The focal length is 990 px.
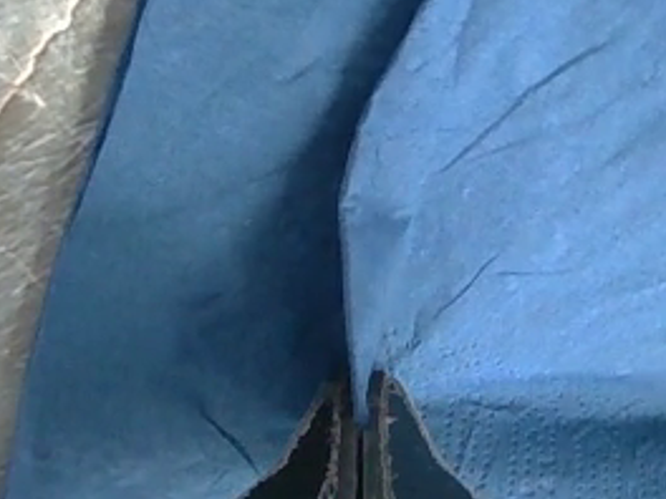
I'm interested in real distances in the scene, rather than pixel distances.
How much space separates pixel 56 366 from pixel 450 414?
62mm

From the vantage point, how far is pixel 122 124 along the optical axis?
116mm

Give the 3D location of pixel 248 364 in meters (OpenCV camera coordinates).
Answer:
(-0.012, 0.016, 0.137)

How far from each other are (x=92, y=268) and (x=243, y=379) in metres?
0.03

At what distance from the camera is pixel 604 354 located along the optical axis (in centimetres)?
16.1

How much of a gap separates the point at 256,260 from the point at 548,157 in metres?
0.04

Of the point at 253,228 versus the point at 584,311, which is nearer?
the point at 253,228

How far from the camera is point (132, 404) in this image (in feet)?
0.43

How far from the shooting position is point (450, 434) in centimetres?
15.5

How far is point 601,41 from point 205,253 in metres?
0.06

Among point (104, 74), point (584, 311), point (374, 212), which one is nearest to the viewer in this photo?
point (104, 74)

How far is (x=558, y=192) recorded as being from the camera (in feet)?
0.47

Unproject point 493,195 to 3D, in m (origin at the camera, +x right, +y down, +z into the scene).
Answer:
(0.023, -0.008, 0.140)

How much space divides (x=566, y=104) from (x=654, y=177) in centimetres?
2.2

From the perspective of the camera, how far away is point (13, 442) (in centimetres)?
12.9

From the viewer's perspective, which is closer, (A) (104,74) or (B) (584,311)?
(A) (104,74)

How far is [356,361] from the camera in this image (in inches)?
5.48

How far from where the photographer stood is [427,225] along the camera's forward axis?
0.14 meters

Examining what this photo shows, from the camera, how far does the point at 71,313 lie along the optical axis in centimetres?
12.3

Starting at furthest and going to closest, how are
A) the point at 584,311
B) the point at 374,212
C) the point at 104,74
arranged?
1. the point at 584,311
2. the point at 374,212
3. the point at 104,74

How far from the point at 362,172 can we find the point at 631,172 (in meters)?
0.04

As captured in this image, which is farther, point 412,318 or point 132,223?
point 412,318

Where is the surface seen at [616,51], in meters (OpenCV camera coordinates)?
(0.040, -0.028, 0.138)
